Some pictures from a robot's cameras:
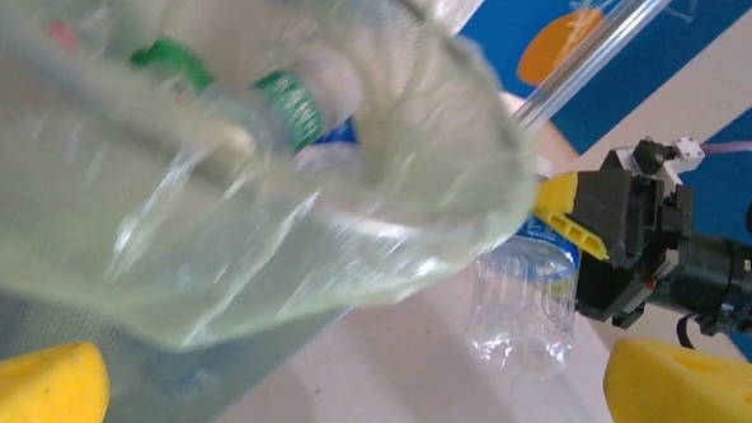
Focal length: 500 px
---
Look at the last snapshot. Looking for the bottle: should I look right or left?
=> right
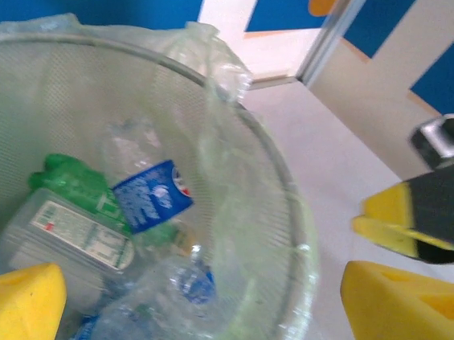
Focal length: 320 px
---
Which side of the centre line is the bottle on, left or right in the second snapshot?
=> left
